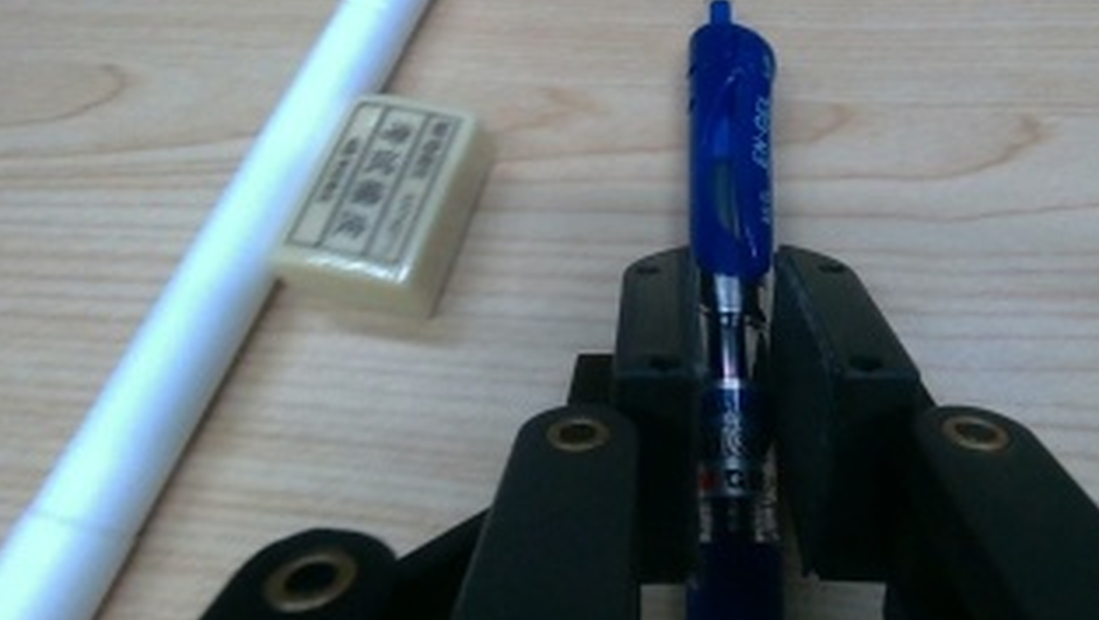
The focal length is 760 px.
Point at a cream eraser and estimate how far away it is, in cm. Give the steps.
Pixel: (383, 201)
Edge pixels: (349, 302), (424, 102)
Size in the image = sqrt((424 - 349)**2 + (302 - 102)**2) = 214 px
Actual size ~ 3.4 cm
Distance from the camera = focal length * actual size / size in the image = 760 * 3.4 / 214 = 12.1 cm
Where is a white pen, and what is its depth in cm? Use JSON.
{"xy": [211, 285], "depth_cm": 10.9}
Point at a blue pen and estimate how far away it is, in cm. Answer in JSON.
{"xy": [733, 194], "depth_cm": 9.9}
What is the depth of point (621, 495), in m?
0.06
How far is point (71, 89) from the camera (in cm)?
14.2
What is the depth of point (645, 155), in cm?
13.1
